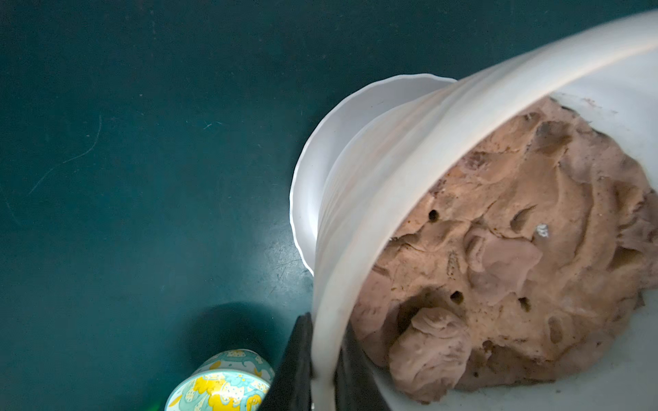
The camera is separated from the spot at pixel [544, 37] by 19.9 centimeters.
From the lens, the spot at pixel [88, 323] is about 26.7 centimeters away.
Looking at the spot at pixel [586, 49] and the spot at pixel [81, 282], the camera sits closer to the spot at pixel [586, 49].
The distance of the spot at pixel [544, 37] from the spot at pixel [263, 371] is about 40.1 centimeters.
